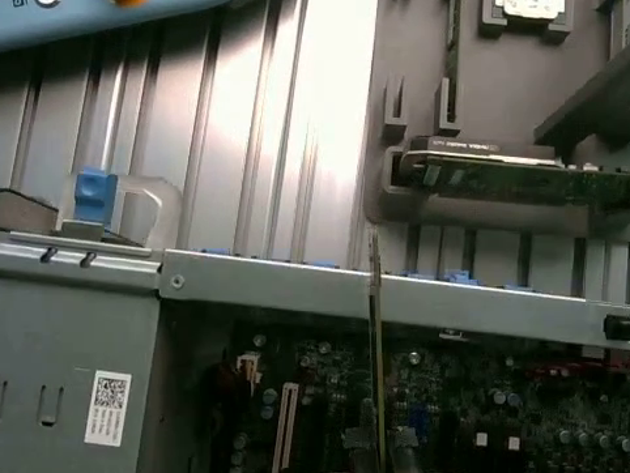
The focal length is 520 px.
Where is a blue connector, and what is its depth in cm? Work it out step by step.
Position in the image: (96, 190)
Edges: (90, 221), (98, 170)
Span in the image = sqrt((98 - 90)**2 + (221 - 170)**2) = 52 px
Real span ~ 2.0 cm
Distance = focal length * real span / span in the image = 520 * 2.0 / 52 = 20.0 cm
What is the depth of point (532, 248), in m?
0.36
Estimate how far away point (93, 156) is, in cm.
35.3
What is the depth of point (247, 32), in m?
0.37
